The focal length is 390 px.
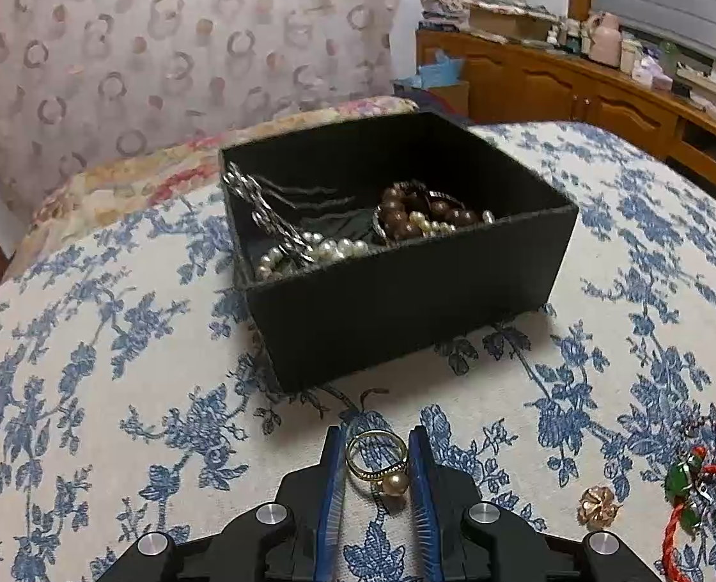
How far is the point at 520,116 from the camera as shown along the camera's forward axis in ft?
4.924

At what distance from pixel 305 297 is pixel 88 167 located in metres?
2.071

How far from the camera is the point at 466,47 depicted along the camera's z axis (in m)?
1.606

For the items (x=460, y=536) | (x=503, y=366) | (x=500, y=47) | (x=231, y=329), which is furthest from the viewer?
(x=500, y=47)

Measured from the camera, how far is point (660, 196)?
26.5 cm

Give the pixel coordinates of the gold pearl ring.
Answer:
(382,467)

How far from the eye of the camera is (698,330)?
15.5cm

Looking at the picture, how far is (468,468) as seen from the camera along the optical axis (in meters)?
0.120

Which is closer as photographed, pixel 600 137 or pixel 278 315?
pixel 278 315

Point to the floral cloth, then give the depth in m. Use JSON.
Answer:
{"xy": [78, 417], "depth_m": 0.143}

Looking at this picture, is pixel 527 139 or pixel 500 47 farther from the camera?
pixel 500 47

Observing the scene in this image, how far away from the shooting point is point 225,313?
0.185 meters

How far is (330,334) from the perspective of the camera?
132mm

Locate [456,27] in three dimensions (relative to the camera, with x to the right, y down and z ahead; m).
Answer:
(0.478, -1.388, 1.669)

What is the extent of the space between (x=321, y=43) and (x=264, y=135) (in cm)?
98.1

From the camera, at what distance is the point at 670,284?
0.182m

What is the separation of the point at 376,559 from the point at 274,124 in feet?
4.394

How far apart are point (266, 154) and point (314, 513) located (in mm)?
183

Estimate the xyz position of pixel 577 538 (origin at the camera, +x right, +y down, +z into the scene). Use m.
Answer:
(0.073, 0.079, 0.096)
